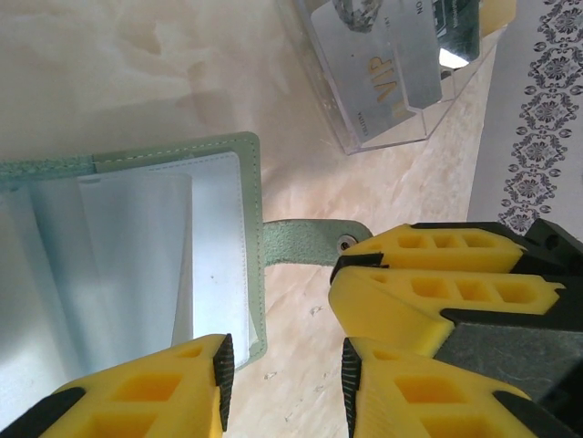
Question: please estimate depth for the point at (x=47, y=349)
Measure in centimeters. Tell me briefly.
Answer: The camera is separated from the point at (x=47, y=349) by 10.7 centimeters.

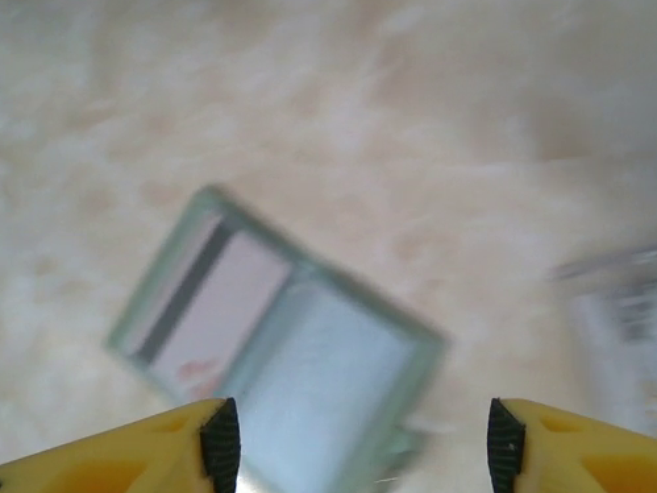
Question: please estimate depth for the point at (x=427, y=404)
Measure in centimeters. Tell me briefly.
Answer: The camera is separated from the point at (x=427, y=404) by 23.8 centimeters.

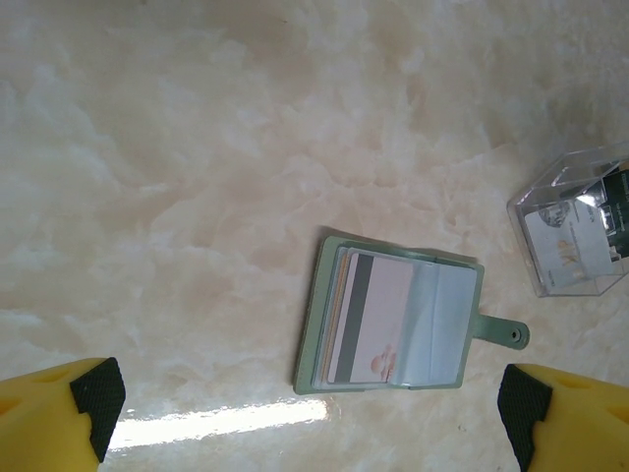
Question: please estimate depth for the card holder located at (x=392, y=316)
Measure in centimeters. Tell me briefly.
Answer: The camera is separated from the card holder located at (x=392, y=316) by 27.3 centimeters.

